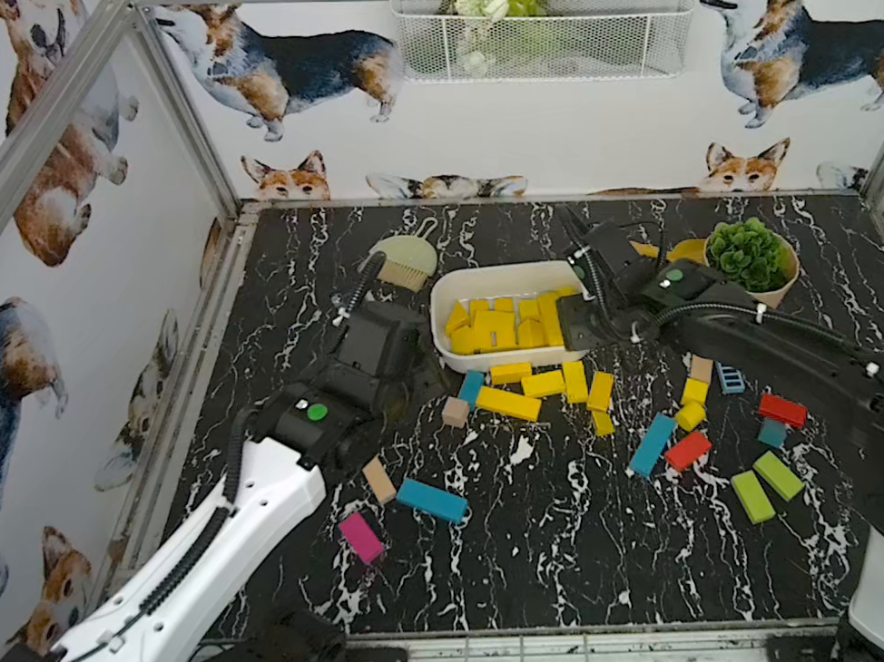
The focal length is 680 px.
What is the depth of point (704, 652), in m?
0.781
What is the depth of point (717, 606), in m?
0.809
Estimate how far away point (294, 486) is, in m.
0.496
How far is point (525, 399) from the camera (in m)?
0.973
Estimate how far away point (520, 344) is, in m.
1.022
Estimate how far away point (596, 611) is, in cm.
80.5
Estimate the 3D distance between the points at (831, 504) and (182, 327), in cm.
100.6
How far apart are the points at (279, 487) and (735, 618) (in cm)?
58.4
